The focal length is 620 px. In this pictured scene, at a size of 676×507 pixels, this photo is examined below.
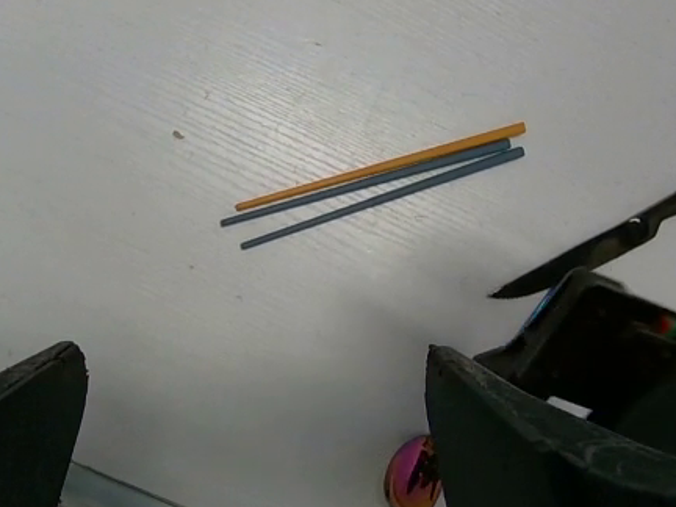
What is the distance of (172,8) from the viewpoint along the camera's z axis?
0.37m

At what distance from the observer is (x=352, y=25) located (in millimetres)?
388

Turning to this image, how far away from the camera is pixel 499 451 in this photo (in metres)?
0.10

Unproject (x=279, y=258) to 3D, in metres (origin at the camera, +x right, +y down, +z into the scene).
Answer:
(-0.037, 0.004, 0.379)

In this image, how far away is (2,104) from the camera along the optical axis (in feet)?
1.14

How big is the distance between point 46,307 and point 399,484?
0.24 metres

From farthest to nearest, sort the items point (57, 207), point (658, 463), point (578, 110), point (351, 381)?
point (578, 110), point (351, 381), point (57, 207), point (658, 463)

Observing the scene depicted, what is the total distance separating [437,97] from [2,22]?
0.871 feet

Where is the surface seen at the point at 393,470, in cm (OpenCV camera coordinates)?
(3.4, 13.3, 37.6)

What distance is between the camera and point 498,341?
40.6 centimetres

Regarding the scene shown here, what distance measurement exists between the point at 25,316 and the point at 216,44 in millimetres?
200

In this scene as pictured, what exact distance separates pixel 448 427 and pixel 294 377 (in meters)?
0.26

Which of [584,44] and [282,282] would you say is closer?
[282,282]

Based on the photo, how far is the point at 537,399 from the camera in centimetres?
10.9

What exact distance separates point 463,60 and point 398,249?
12.6 centimetres

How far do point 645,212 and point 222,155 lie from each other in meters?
0.28

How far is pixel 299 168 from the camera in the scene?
1.251 feet

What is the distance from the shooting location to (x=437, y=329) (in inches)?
15.68

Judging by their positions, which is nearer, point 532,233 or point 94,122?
point 94,122

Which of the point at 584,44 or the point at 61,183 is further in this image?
the point at 584,44

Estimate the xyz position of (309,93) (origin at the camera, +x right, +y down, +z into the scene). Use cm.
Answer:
(-1.8, -9.8, 38.2)

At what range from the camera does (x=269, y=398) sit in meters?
0.38

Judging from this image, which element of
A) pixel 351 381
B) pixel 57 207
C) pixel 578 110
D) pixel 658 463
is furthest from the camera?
pixel 578 110
